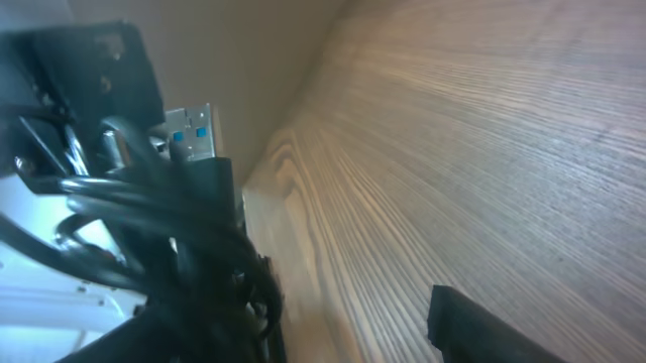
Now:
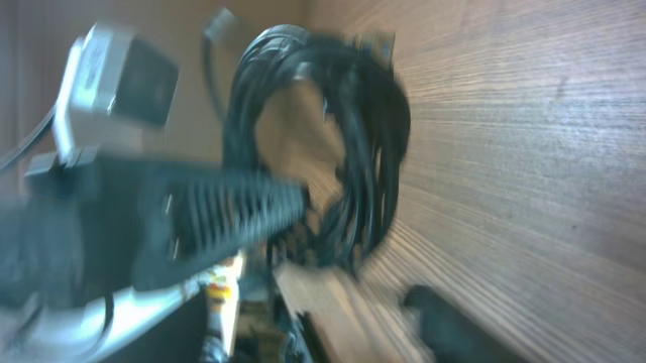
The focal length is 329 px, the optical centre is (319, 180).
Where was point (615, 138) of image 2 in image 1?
[634, 196]
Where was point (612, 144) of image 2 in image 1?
[628, 201]
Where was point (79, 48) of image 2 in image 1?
moved
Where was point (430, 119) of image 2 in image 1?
[461, 120]
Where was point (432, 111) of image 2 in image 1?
[466, 113]
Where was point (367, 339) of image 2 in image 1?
[321, 297]
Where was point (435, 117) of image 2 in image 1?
[467, 120]
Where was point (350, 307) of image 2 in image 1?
[314, 264]
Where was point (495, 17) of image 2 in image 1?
[566, 46]
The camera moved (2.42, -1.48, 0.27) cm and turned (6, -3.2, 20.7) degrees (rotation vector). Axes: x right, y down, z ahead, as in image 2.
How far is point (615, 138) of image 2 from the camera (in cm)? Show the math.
Match in image 1: (634, 196)
Lens distortion: small
With the camera's turn undone = (634, 196) rotated by (-6, 3.2, -20.7) degrees = (659, 110)
Shift in x = 659 - 615 = 44 px
Pixels from centre = 659 - 319 = 340 px
Depth = (focal length * move right - pixels from centre * move ahead) / shift = (329 * 2.42 - 340 * 0.27) / 44 = (796.18 - 91.8) / 44 = 704.38 / 44 = 16.0 cm
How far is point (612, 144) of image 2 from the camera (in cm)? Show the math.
Match in image 1: (628, 201)
Lens distortion: small
With the camera's turn undone = (628, 201) rotated by (-6, 3.2, -20.7) degrees = (655, 117)
Shift in x = 655 - 612 = 43 px
Pixels from centre = 655 - 319 = 336 px
Depth = (focal length * move right - pixels from centre * move ahead) / shift = (329 * 2.42 - 336 * 0.27) / 43 = (796.18 - 90.72) / 43 = 705.46 / 43 = 16.4 cm
